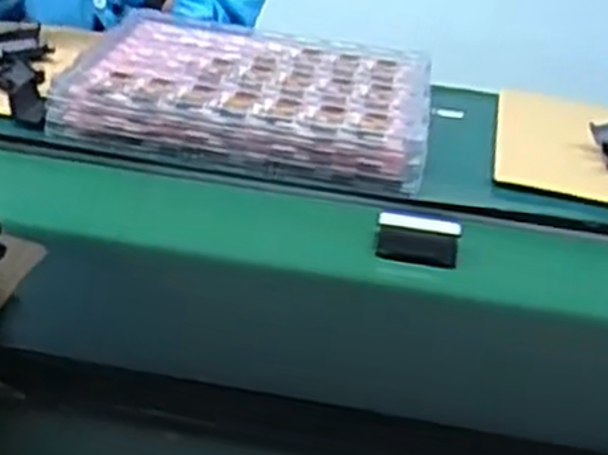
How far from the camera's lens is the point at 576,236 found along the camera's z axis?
825 mm

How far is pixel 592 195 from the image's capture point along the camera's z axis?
981mm

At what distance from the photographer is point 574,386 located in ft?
2.649

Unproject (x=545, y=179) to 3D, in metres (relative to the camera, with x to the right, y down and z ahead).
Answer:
(0.241, -0.049, 0.983)

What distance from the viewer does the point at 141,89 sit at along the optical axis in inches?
36.95

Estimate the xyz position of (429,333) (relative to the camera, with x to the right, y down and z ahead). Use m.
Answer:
(0.105, 0.089, 0.820)

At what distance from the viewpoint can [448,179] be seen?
3.173ft

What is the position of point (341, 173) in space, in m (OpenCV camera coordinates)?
(0.034, -0.050, 0.898)

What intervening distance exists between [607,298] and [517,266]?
0.074m

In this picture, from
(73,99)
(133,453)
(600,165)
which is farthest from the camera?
(600,165)

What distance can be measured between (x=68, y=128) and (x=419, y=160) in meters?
0.339

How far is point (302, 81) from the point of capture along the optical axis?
102.9 centimetres

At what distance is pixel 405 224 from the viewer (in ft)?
2.737

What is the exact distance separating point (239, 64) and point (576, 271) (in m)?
0.437

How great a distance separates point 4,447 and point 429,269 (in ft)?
1.237

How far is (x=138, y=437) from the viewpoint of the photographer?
0.729m

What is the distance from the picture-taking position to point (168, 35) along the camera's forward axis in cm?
110.0

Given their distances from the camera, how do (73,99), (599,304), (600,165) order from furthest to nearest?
1. (600,165)
2. (73,99)
3. (599,304)

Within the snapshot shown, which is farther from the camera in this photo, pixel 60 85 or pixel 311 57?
pixel 311 57

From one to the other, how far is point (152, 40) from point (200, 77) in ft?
0.379

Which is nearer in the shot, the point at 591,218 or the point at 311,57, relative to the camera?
the point at 591,218

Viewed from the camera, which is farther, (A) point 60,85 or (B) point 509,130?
(B) point 509,130

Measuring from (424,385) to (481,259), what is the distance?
0.382 feet
